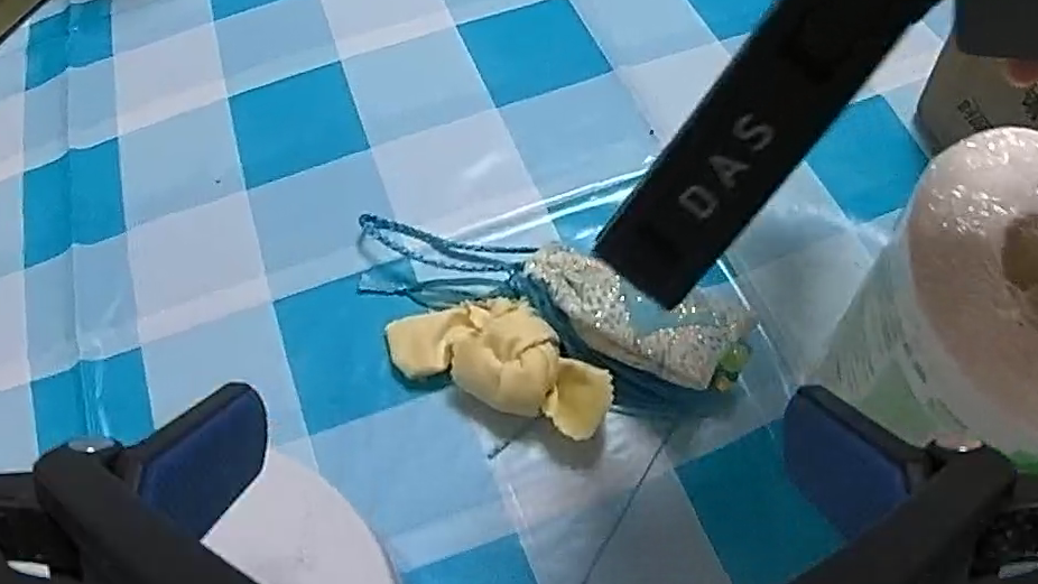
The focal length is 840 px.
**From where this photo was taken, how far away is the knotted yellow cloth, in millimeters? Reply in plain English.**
274 millimetres from the camera.

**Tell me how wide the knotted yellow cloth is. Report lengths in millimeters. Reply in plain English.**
roughly 36 millimetres

